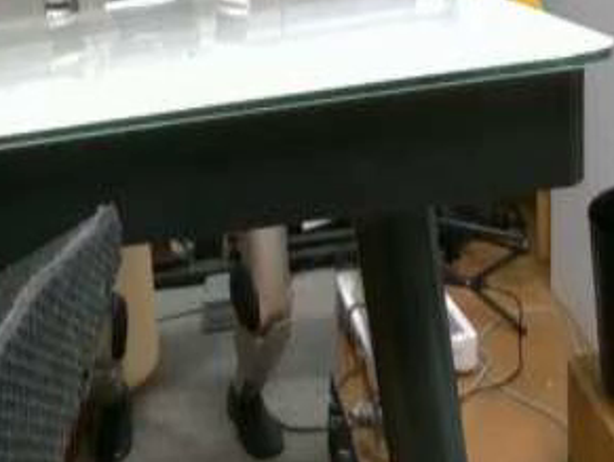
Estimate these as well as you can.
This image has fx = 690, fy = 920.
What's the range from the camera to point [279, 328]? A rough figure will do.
1148mm.
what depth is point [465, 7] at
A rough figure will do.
439mm.
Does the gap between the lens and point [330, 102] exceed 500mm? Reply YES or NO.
NO.
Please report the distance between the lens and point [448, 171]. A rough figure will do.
296mm.
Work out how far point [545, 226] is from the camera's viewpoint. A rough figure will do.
2020mm.
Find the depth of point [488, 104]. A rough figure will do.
284mm.
